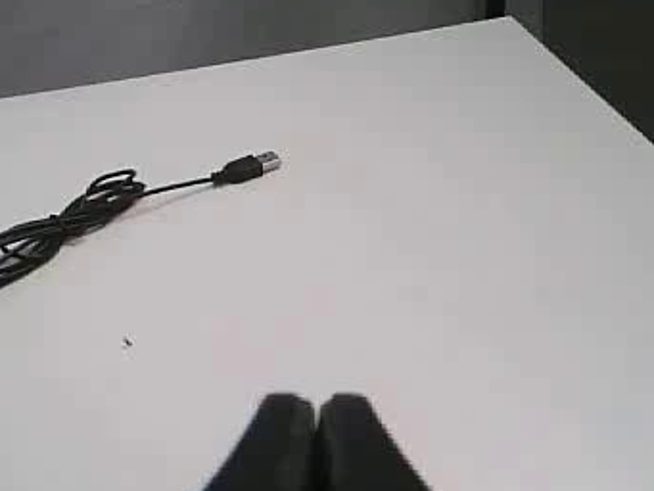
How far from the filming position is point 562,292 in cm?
41.8

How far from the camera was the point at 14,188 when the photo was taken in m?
0.53

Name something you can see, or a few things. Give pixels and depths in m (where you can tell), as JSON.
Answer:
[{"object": "USB plug", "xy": [252, 169], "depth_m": 0.521}, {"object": "thin black cable", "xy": [46, 236]}]

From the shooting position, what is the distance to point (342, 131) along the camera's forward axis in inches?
22.15

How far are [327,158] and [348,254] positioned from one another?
0.10 m

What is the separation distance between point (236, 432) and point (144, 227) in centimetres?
16.3

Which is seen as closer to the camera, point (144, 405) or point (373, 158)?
point (144, 405)

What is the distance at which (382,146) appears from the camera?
1.781 ft

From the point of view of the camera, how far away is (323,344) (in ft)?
1.31

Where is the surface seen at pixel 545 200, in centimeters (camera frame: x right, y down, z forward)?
(11.0, -2.3, 48.1)

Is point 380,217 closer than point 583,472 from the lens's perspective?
No

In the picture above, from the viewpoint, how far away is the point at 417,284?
1.410ft

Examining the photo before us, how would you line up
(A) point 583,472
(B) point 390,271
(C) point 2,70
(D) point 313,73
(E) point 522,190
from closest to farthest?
(A) point 583,472, (B) point 390,271, (E) point 522,190, (D) point 313,73, (C) point 2,70

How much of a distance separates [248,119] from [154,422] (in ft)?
0.86

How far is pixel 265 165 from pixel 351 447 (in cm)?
43.4

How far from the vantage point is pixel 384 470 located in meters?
0.09

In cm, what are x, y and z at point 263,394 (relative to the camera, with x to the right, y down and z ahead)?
(-2.5, 6.0, 37.7)

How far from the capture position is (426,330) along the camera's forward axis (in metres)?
0.40
